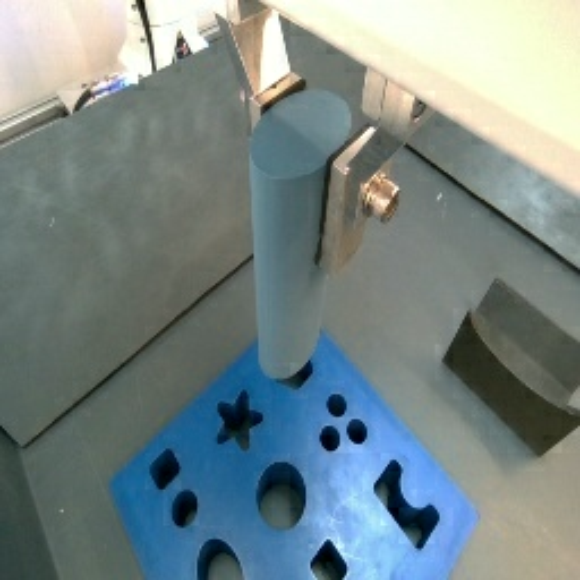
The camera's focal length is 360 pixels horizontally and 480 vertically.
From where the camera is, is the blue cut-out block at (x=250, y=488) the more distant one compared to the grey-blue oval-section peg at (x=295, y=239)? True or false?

True

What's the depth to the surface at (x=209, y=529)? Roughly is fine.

29 centimeters

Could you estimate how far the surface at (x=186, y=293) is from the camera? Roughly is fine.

45 centimeters

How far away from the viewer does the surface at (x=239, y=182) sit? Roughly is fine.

48 centimeters

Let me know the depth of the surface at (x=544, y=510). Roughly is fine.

34 centimeters

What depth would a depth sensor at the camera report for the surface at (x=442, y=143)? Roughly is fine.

63 centimeters

